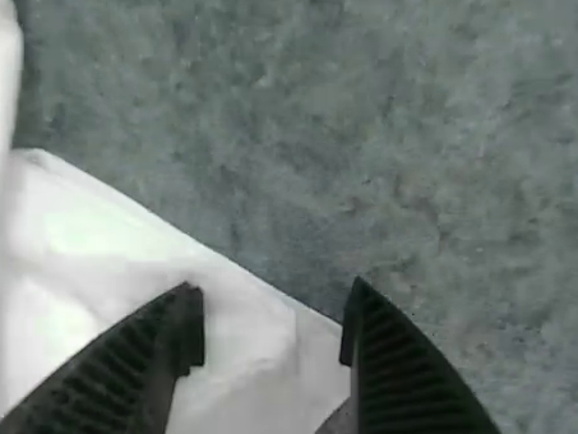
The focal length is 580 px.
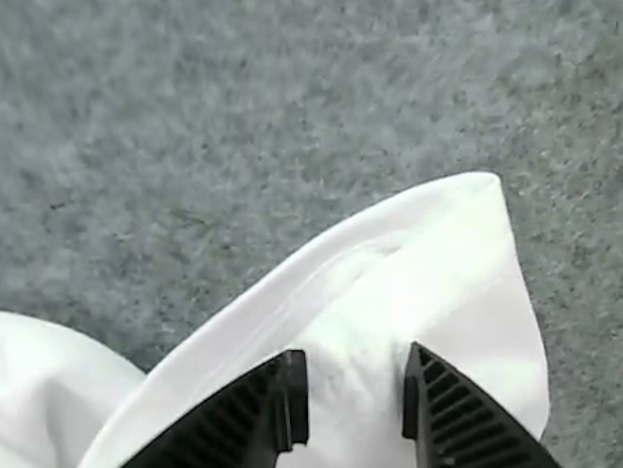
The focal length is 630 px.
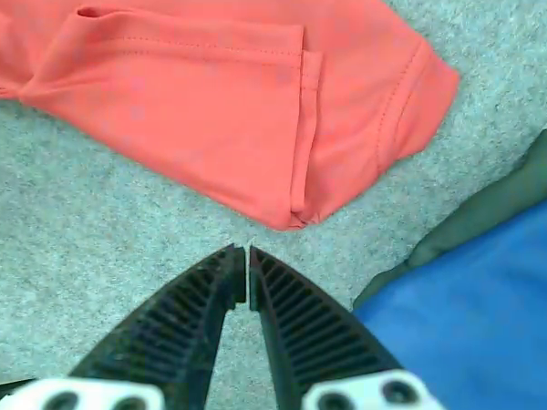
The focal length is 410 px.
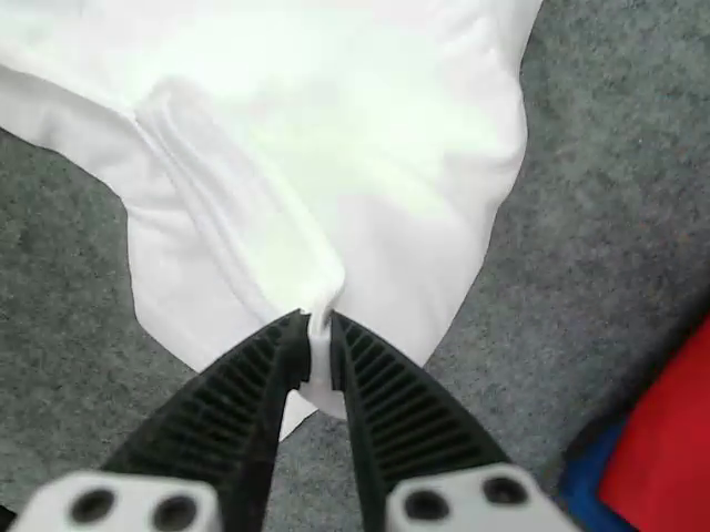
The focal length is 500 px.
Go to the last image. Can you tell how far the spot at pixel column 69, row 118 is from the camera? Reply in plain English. Depth: 193 mm.
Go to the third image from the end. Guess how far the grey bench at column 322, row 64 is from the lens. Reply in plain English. It's 127 mm away.
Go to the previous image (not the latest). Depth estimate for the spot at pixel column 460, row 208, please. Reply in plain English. Roughly 232 mm.
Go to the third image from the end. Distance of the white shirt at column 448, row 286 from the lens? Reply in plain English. I'd estimate 126 mm.
